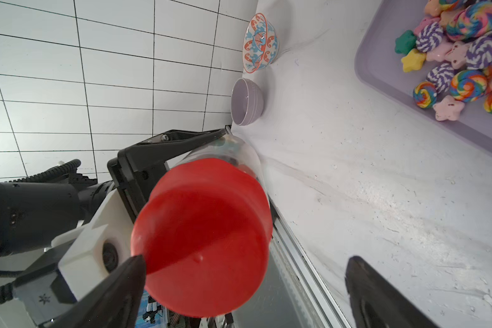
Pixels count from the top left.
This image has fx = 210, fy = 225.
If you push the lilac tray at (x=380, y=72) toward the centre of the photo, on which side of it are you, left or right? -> right
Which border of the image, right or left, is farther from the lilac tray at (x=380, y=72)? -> left
